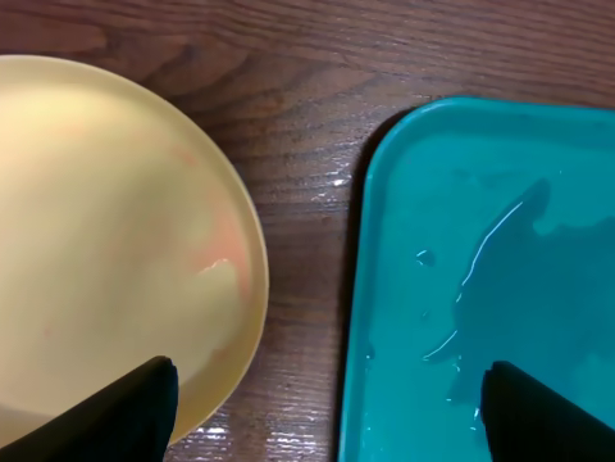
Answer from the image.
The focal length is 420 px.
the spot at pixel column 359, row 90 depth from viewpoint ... 21 centimeters
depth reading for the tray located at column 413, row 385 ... 23 centimeters
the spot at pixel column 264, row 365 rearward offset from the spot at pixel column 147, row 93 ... 6 centimeters
